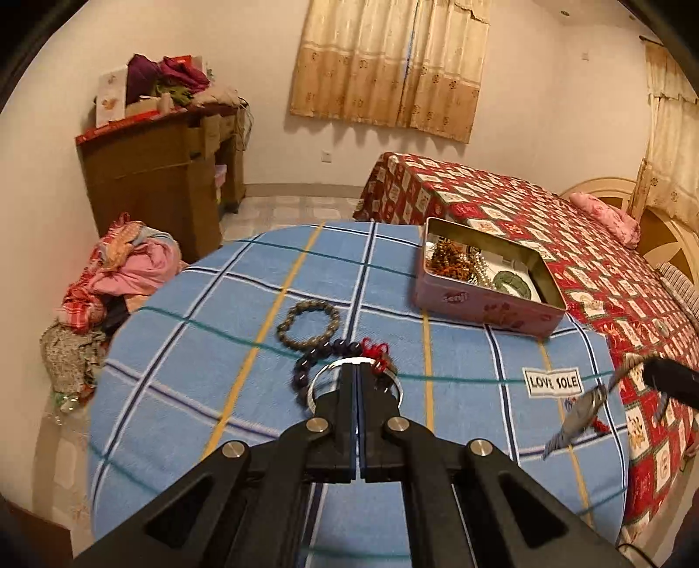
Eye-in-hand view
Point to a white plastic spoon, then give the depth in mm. not in this picture
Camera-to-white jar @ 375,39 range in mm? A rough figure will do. white jar not found
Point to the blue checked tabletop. 209,349
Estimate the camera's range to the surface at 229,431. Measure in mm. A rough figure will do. ~164 mm
